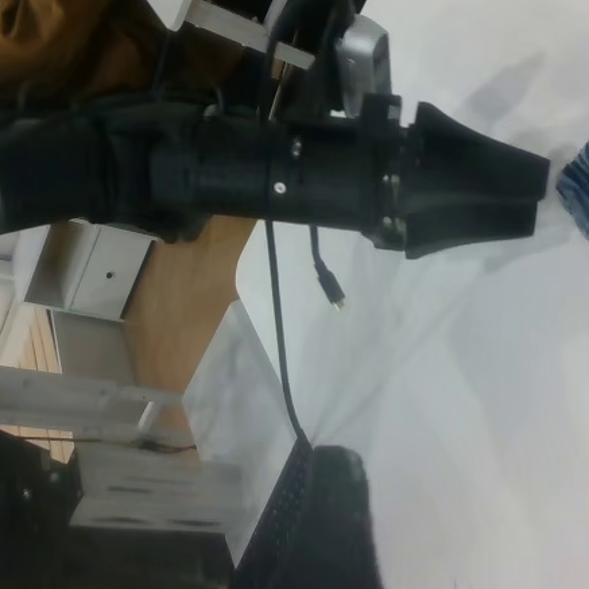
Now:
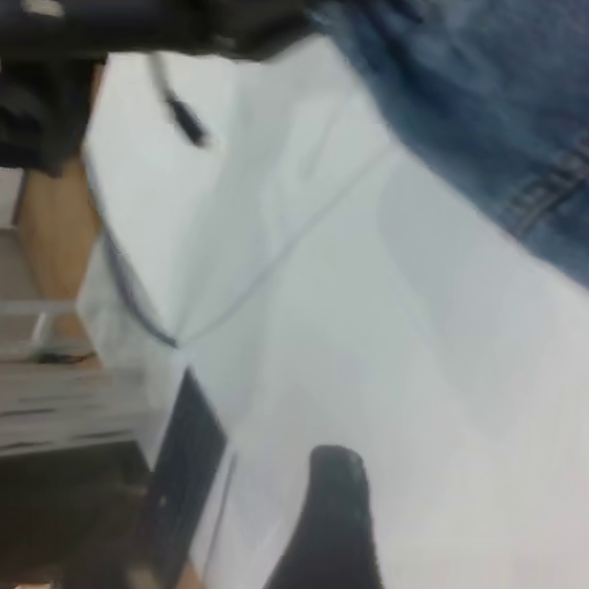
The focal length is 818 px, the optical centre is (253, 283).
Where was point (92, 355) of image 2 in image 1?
[191, 447]
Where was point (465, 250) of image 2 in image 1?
[577, 380]
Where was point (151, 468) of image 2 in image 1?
[235, 565]
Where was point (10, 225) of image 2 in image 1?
[118, 319]
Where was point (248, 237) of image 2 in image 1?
[381, 350]
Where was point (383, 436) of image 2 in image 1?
[489, 532]
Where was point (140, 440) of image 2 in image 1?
[229, 536]
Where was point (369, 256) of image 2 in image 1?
[491, 377]
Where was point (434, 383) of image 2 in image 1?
[540, 490]
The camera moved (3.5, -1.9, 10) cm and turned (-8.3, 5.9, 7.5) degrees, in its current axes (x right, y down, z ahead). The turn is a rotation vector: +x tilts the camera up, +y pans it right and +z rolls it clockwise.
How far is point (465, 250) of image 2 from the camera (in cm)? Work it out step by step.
Match in image 1: (577, 380)
Lens distortion: small
With the camera's turn undone = (577, 380) rotated by (8.3, -5.9, -7.5) degrees = (484, 224)
Disparity in y = 224 - 250 = -26 px
Pixels from centre = 224 - 283 = -59 px
Depth = (focal length × move down - pixels from centre × move ahead) / disparity = (818 × (-1.9) - (-59) × 10) / (-26) = (-1554.2 - (-590)) / (-26) = -964.2 / (-26) = 37.1 cm
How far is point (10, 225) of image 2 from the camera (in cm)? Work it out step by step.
Match in image 1: (118, 319)
Lens distortion: small
With the camera's turn undone = (118, 319) rotated by (8.3, -5.9, -7.5) degrees = (27, 223)
Disparity in x = 27 - 10 = 17 px
Pixels from centre = 27 - 253 = -226 px
Depth = (focal length × move right - pixels from centre × move ahead) / disparity = (818 × 3.5 - (-226) × 10) / 17 = (2863 - (-2260)) / 17 = 5123 / 17 = 301.4 cm
